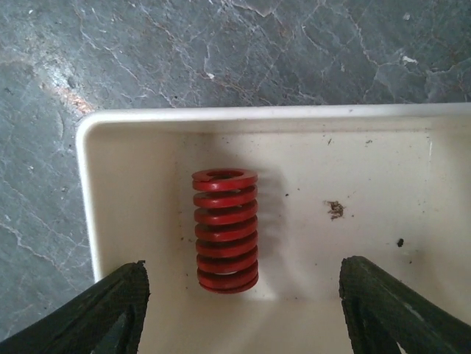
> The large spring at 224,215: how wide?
I'd put it at 0.027 metres.
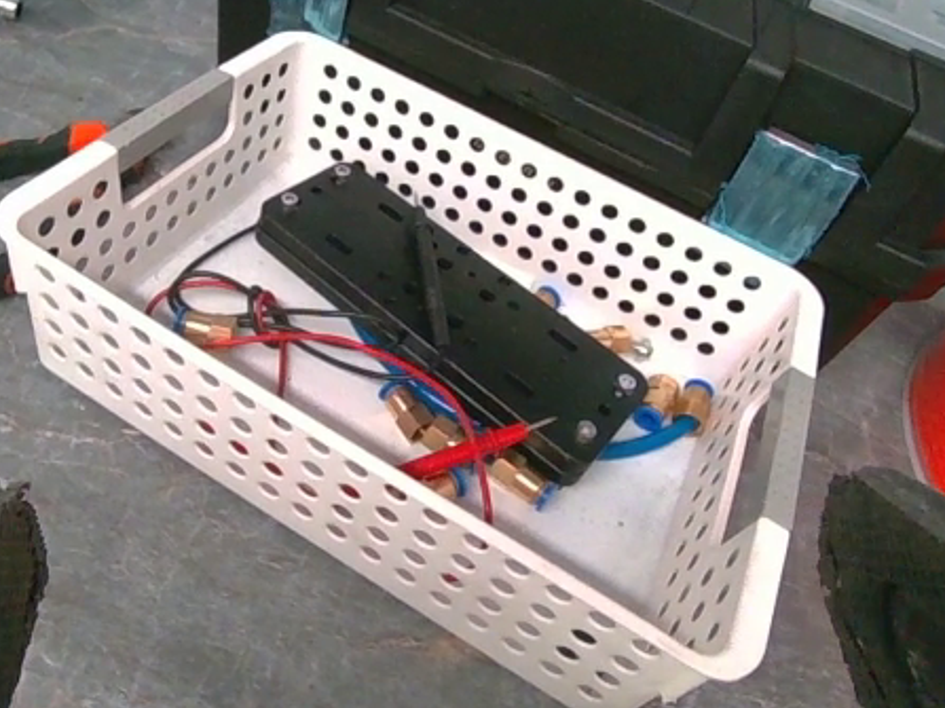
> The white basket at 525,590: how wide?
I'd put it at 0.291 metres.
